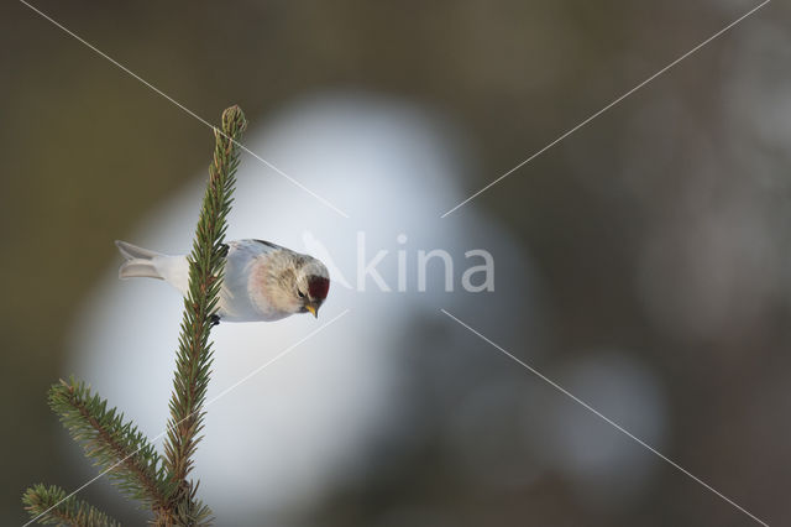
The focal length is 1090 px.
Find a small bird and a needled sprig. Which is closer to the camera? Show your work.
Small bird: at (244, 280), depth: about 66.3 cm
Needled sprig: at (113, 443), depth: about 56.8 cm
Comparison: 56.8 < 66.3
Answer: needled sprig
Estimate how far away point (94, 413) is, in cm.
56.2
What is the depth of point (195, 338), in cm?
59.2
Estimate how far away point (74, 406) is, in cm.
55.7
